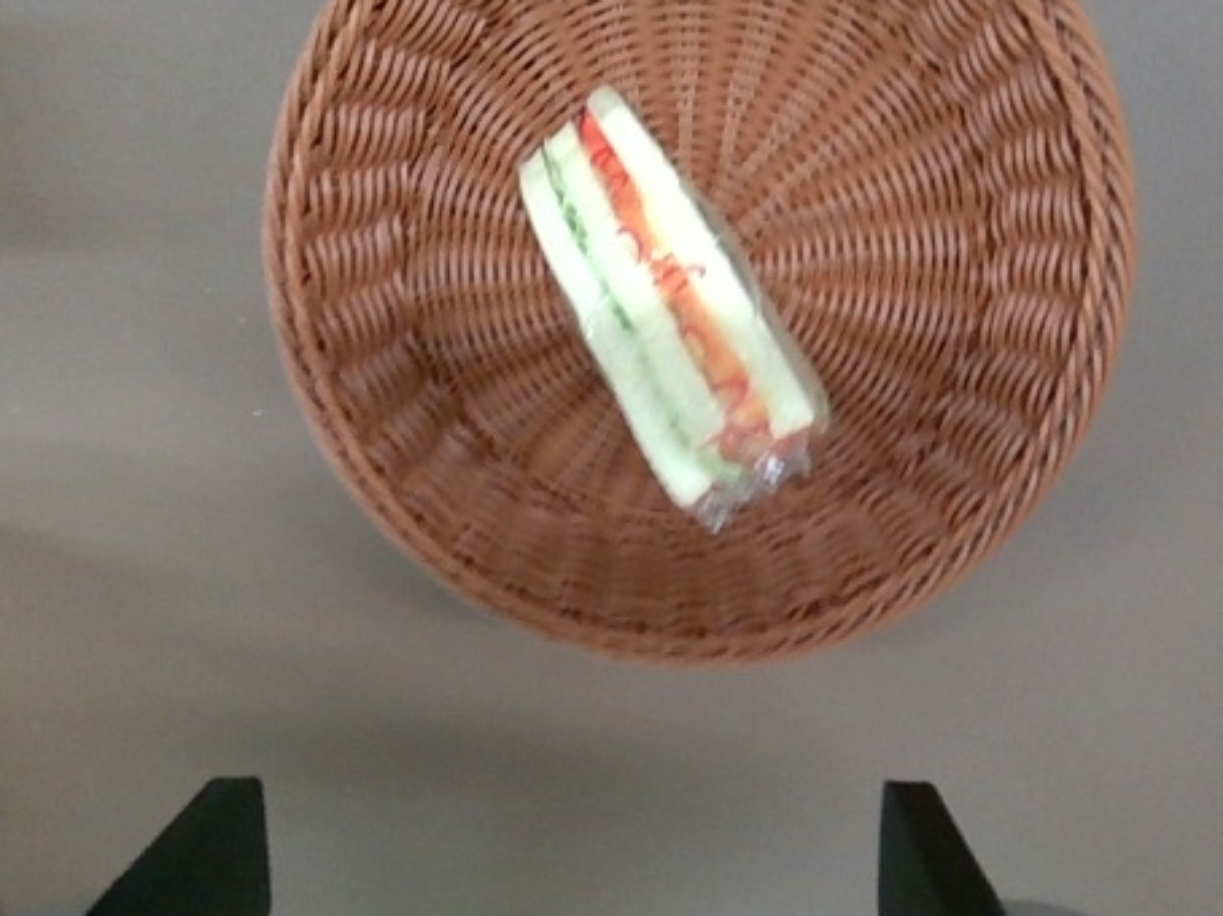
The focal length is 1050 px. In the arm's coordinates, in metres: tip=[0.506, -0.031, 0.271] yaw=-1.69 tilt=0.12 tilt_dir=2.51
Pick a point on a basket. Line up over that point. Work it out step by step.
Basket: pixel (841, 36)
Where the gripper would land: (663, 412)
Offset right in the image: about 0.064 m
Offset up in the image: about 0.139 m
Image right, in the arm's axes = (cos(yaw), sin(yaw)) = (cos(-1.69), sin(-1.69)) = (-0.119, -0.993)
Image up, in the arm's axes = (-sin(yaw), cos(yaw)) = (0.993, -0.119)
Move = offset right * image right + offset up * image up = 0.064 * (-0.119, -0.993) + 0.139 * (0.993, -0.119) = (0.130, -0.080) m
Target = tip + move = (0.506, -0.031) + (0.130, -0.080) = (0.636, -0.111) m
Length of the move = sqrt(0.130^2 + (-0.080)^2) = 0.153 m
Already lined up (within 0.02 m)? 0.153 >= 0.02, so no
